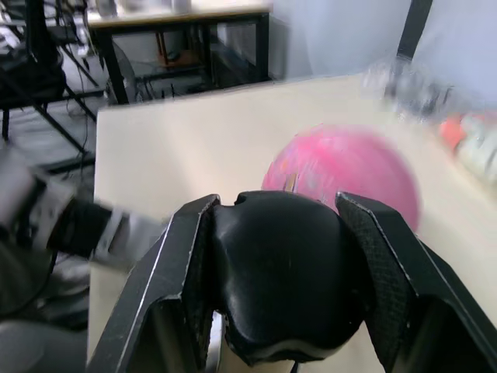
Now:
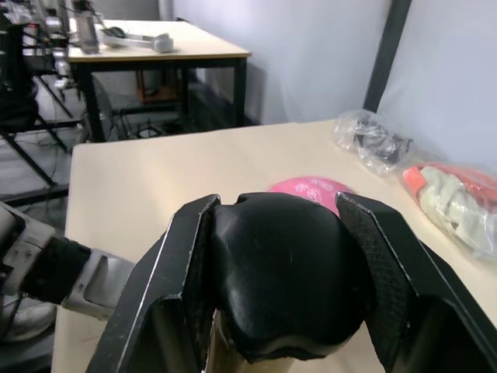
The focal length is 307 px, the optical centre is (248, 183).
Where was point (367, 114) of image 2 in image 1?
[401, 64]
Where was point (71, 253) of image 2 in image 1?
[92, 214]
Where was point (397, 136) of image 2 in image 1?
[435, 85]
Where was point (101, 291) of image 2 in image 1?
[125, 248]
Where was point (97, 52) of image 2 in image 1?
[115, 16]
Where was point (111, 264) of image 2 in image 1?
[133, 224]
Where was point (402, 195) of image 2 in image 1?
[437, 150]
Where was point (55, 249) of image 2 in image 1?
[79, 208]
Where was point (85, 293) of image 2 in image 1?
[110, 248]
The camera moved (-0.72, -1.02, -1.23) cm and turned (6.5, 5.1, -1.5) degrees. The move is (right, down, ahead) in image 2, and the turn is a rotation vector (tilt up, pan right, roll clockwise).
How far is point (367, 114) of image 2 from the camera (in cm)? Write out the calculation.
In image 1: (401, 64)
Lens distortion: small
With the camera's turn undone = (401, 64) rotated by (-6.5, -5.1, 1.5) degrees = (366, 110)
Disparity in y = 110 - 114 = -4 px, too small to triangulate
Depth ≈ 78.3 cm
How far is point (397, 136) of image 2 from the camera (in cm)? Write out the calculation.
In image 1: (435, 85)
Lens distortion: small
With the camera's turn undone = (435, 85) rotated by (-6.5, -5.1, 1.5) degrees = (397, 130)
Disparity in y = 130 - 136 = -6 px, too small to triangulate
Depth ≈ 68.8 cm
